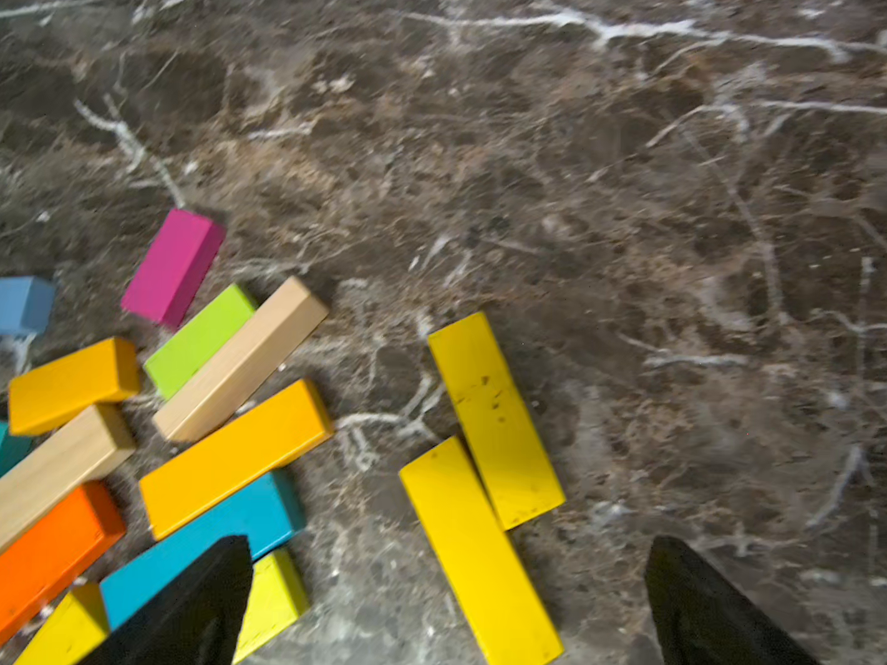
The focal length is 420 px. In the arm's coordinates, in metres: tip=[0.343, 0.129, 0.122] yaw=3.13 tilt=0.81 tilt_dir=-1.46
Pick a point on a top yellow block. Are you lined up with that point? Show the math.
Top yellow block: at (519, 478)
Spot straight below the gripper: (472, 516)
Gap right in the image ≈ 0.022 m
Gap up in the image ≈ 0.015 m
Image right, in the arm's axes = (cos(yaw), sin(yaw)) = (cos(3.13), sin(3.13)) = (-1.000, 0.012)
Image up, in the arm's axes = (-sin(yaw), cos(yaw)) = (-0.012, -1.000)
Move = gap right × image right + gap up × image up = 0.022 × (-1.000, 0.012) + 0.015 × (-0.012, -1.000) = (-0.022, -0.015) m
New position = tip + move = (0.343, 0.129) + (-0.022, -0.015) = (0.321, 0.114) m
Length of the move = √((-0.022)² + (-0.015)²) = 0.027 m
Lined up (within 0.02 m)? 0.027 ≥ 0.02, so no
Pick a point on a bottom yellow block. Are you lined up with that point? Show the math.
Bottom yellow block: at (74, 631)
Spot straight below the gripper: (472, 516)
Gap right in the image ≈ -0.180 m
Gap up in the image ≈ -0.049 m
Image right, in the arm's axes = (cos(yaw), sin(yaw)) = (cos(3.13), sin(3.13)) = (-1.000, 0.012)
Image up, in the arm's axes = (-sin(yaw), cos(yaw)) = (-0.012, -1.000)
Move = gap right × image right + gap up × image up = -0.180 × (-1.000, 0.012) + (-0.049) × (-0.012, -1.000) = (0.181, 0.047) m
New position = tip + move = (0.343, 0.129) + (0.181, 0.047) = (0.524, 0.176) m
Length of the move = √(0.181² + 0.047²) = 0.187 m
Lined up (within 0.02 m)? 0.187 ≥ 0.02, so no
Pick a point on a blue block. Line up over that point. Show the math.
Blue block: at (261, 514)
Spot straight below the gripper: (472, 516)
Gap right in the image ≈ -0.098 m
Gap up in the image ≈ -0.001 m
Image right, in the arm's axes = (cos(yaw), sin(yaw)) = (cos(3.13), sin(3.13)) = (-1.000, 0.012)
Image up, in the arm's axes = (-sin(yaw), cos(yaw)) = (-0.012, -1.000)
Move = gap right × image right + gap up × image up = -0.098 × (-1.000, 0.012) + (-0.001) × (-0.012, -1.000) = (0.098, 0.000) m
New position = tip + move = (0.343, 0.129) + (0.098, 0.000) = (0.441, 0.129) m
Length of the move = √(0.098² + 0.000²) = 0.098 m
Lined up before the move (within 0.02 m)? 0.098 ≥ 0.02, so no
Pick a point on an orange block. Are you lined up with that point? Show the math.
Orange block: at (37, 568)
Spot straight below the gripper: (472, 516)
Gap right in the image ≈ -0.209 m
Gap up in the image ≈ -0.026 m
Image right, in the arm's axes = (cos(yaw), sin(yaw)) = (cos(3.13), sin(3.13)) = (-1.000, 0.012)
Image up, in the arm's axes = (-sin(yaw), cos(yaw)) = (-0.012, -1.000)
Move = gap right × image right + gap up × image up = -0.209 × (-1.000, 0.012) + (-0.026) × (-0.012, -1.000) = (0.209, 0.023) m
New position = tip + move = (0.343, 0.129) + (0.209, 0.023) = (0.552, 0.152) m
Length of the move = √(0.209² + 0.023²) = 0.210 m
Lined up (within 0.02 m)? 0.210 ≥ 0.02, so no
